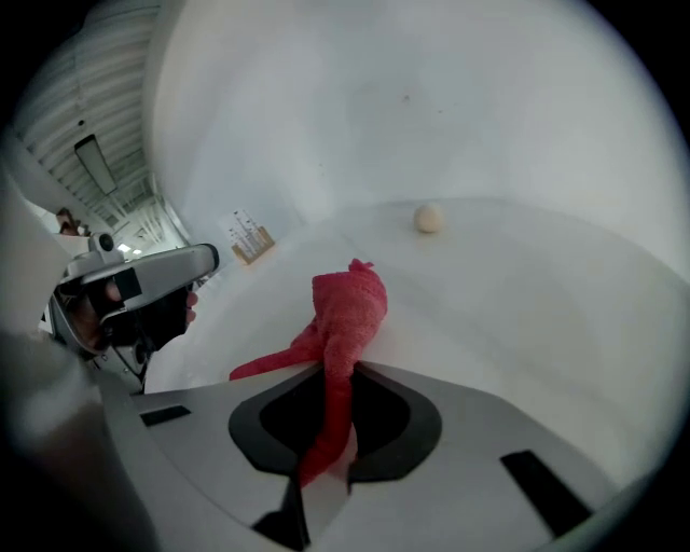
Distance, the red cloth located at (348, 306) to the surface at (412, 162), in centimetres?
~32.9cm
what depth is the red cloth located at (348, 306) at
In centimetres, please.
~11.1cm
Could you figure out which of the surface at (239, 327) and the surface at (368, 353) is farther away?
The surface at (239, 327)
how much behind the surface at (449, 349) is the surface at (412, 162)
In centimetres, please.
~17.0cm
